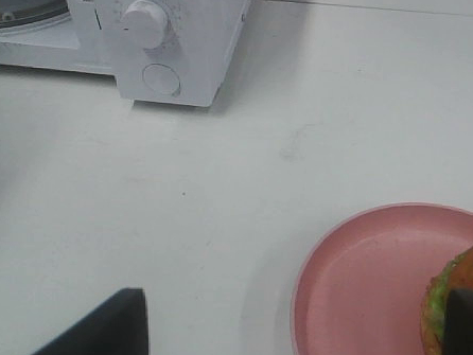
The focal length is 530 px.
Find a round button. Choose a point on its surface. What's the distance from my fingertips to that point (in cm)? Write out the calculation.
Where the fingertips would meet: at (299, 324), depth ≈ 12.0 cm
Round button: at (160, 77), depth ≈ 50.5 cm
Ahead = object depth − fingertip depth = 50.5 − 12.0 = 38.5 cm
Right of the fingertips ≈ -13.1 cm
Down from the fingertips ≈ -13.5 cm
Straight-line distance = √(ahead² + right² + down²) = √(38.5² + (-13.1)² + (-13.5)²) = 42.8 cm
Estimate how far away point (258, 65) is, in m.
0.60
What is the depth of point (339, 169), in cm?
49.6
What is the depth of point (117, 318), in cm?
9.9
